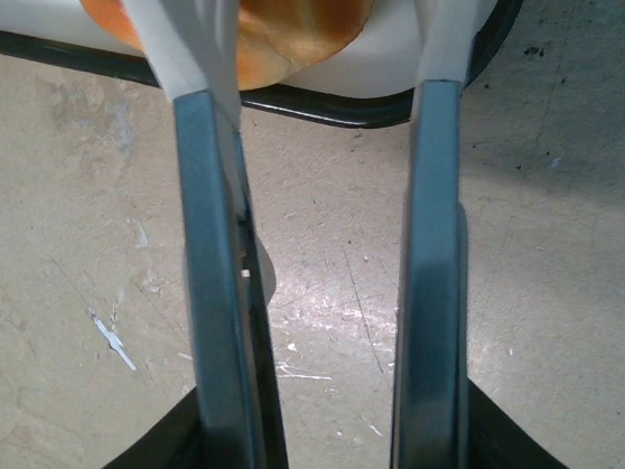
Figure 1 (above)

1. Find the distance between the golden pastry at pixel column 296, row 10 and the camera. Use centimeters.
about 11.4cm
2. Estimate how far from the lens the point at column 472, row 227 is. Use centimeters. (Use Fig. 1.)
about 14.5cm
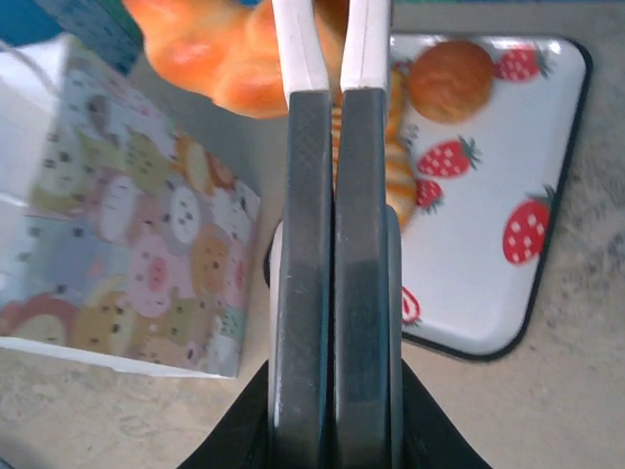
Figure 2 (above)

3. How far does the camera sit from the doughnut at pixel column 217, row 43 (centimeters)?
about 13.4cm
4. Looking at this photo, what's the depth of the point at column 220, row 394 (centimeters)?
about 45.4cm
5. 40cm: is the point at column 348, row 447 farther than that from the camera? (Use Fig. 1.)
no
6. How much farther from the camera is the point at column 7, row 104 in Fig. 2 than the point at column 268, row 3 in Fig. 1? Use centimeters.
22.5cm
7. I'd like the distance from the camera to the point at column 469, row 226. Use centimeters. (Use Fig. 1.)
about 14.6cm
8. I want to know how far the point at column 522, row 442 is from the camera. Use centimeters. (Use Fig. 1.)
about 6.3cm
